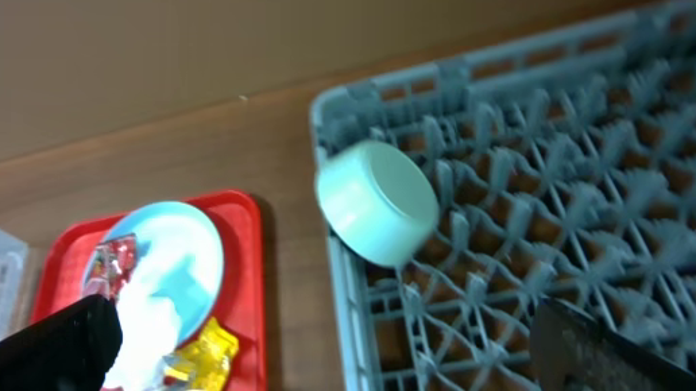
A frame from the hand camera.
| sideways and up-down gripper shift to the yellow snack wrapper located at (200,366) | left by 4.8 in, down by 11.8 in |
